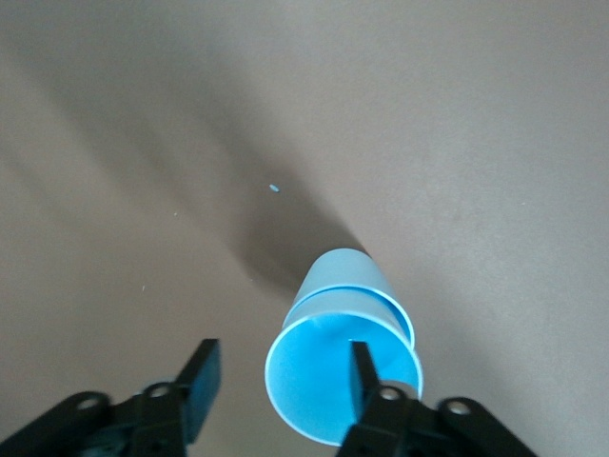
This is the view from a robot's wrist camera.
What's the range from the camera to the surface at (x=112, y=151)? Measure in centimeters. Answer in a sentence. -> The estimated depth of the surface at (x=112, y=151) from the camera is 26.9 cm.
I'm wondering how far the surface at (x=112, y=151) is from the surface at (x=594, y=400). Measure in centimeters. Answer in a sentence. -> The real-world distance between the surface at (x=594, y=400) and the surface at (x=112, y=151) is approximately 42.8 cm.
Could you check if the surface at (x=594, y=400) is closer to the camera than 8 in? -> no
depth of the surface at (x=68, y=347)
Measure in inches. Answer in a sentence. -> The surface at (x=68, y=347) lies at roughly 12.9 in from the camera.
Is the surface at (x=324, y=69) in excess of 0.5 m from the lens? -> no
